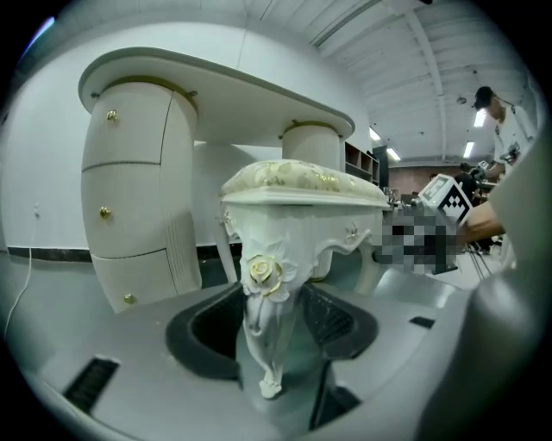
camera proximity the spot at pixel (381, 129) vs the spot at pixel (324, 137): The spot at pixel (324, 137).
lens-to-spot at pixel (266, 138) distance: 611 mm.
depth margin the spot at pixel (291, 151) over the spot at pixel (223, 114): 126 mm.
lens-to-spot at pixel (245, 314) distance: 108 mm.
the spot at pixel (219, 164) depth (from camera): 705 mm.
